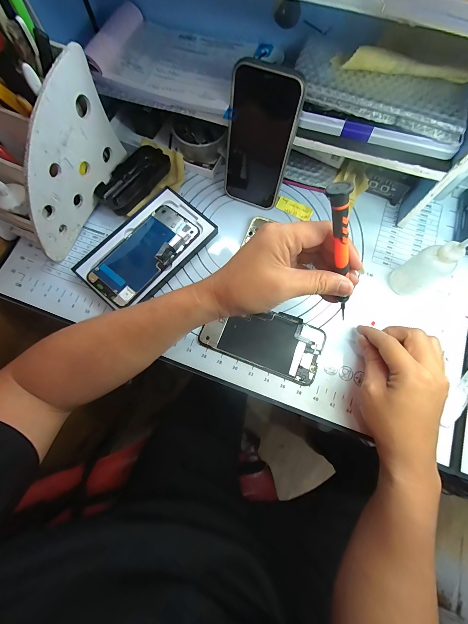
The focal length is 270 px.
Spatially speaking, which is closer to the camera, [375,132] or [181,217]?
[375,132]

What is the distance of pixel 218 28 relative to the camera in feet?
1.071

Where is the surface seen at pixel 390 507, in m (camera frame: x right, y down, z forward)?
(0.143, 0.179, 0.243)

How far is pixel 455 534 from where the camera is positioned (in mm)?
886

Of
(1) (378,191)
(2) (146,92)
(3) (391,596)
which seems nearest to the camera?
(3) (391,596)

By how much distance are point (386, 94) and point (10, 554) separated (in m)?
0.491

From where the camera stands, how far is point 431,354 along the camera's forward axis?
259mm

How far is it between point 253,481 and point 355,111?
626mm

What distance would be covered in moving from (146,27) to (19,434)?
18.74 inches

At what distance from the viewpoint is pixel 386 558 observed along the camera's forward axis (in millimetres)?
239

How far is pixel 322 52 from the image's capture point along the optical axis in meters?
0.271

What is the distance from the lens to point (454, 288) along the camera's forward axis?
340 mm

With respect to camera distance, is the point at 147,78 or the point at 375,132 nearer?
the point at 375,132

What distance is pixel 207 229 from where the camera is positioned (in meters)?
0.358

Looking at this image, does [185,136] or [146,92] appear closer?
[146,92]

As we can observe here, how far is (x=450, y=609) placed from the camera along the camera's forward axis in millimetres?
828

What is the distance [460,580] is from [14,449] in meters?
1.327

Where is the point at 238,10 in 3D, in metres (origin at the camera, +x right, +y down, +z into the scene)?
(0.005, -0.354, 0.313)

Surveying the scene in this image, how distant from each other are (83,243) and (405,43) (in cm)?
42.6

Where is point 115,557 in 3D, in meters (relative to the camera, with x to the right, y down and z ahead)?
(-0.100, 0.208, 0.226)

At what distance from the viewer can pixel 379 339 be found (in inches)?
10.96

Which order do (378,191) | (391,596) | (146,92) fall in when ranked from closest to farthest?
(391,596)
(146,92)
(378,191)

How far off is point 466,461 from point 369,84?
40.4 cm
